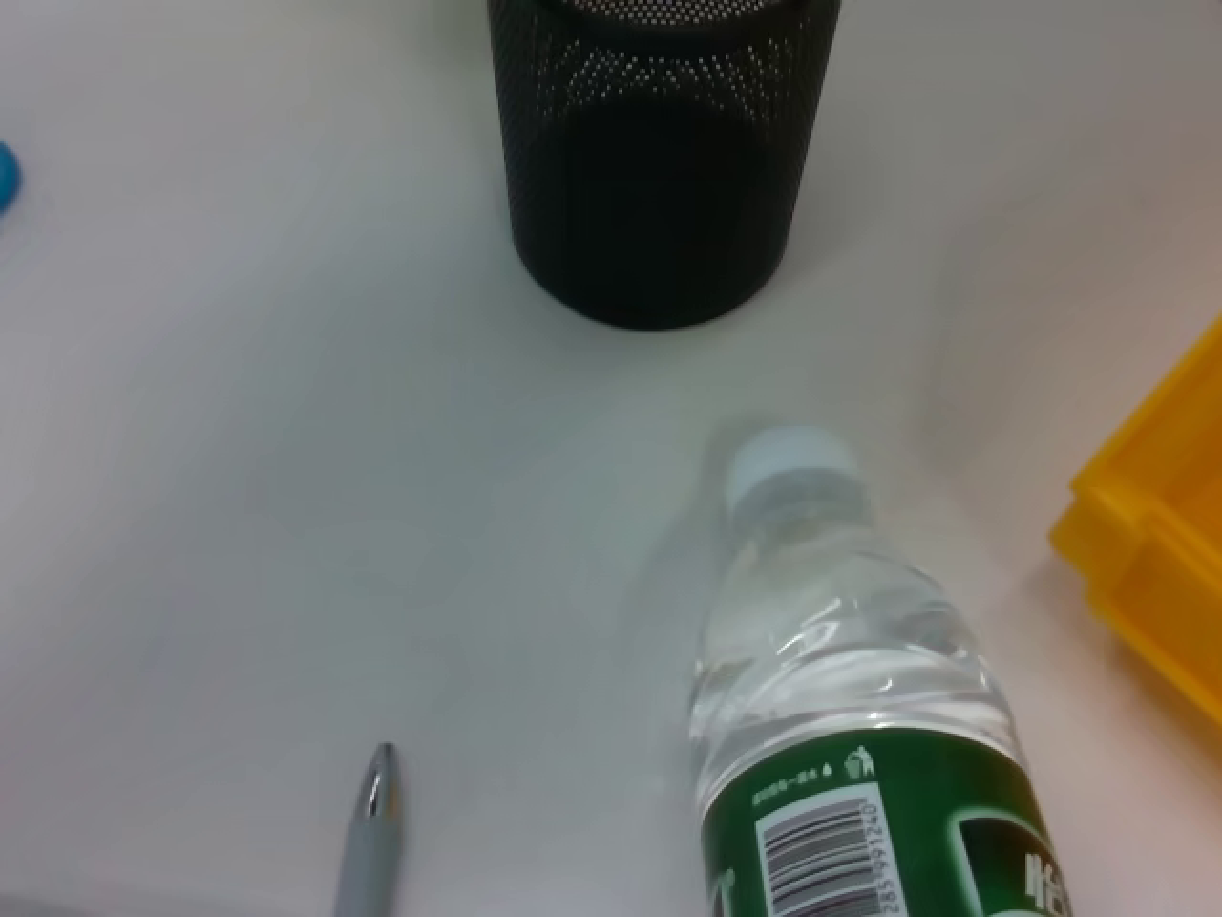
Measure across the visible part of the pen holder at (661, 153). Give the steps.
True span ≈ 7.3 cm
Edges: (505, 166), (802, 166)
Apparent span = 802 - 505 = 297 px
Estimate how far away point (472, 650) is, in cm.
26.7
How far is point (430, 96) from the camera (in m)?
0.35
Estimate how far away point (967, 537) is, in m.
0.28
